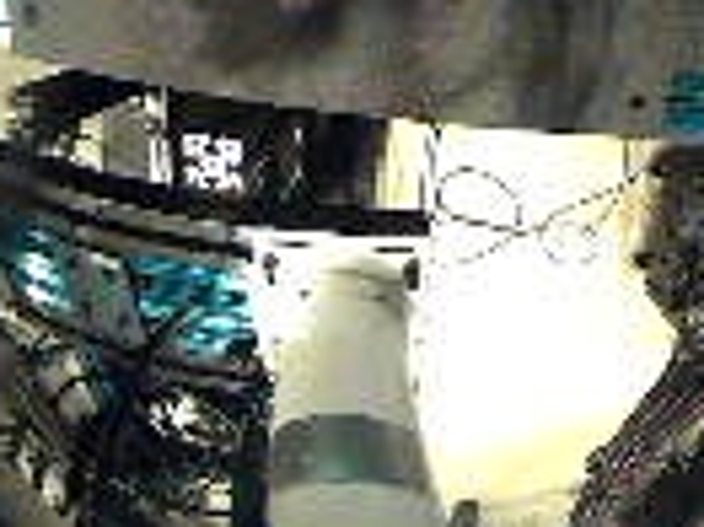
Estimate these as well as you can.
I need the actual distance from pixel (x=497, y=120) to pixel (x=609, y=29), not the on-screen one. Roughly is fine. 3 inches
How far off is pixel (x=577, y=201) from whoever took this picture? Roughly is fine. 44 inches
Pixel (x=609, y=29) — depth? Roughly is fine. 6 inches
